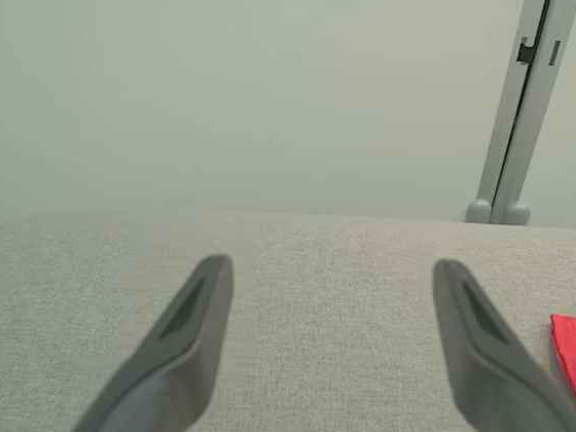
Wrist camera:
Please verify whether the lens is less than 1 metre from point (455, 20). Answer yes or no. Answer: Yes.
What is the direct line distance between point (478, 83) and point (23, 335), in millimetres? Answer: About 689 millimetres.
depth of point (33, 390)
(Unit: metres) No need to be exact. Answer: 0.29 metres.
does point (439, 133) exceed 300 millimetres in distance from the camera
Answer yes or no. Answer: Yes.
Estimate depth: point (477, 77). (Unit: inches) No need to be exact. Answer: Roughly 30 inches from the viewpoint.
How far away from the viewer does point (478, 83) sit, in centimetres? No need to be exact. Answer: I'd estimate 76 centimetres.
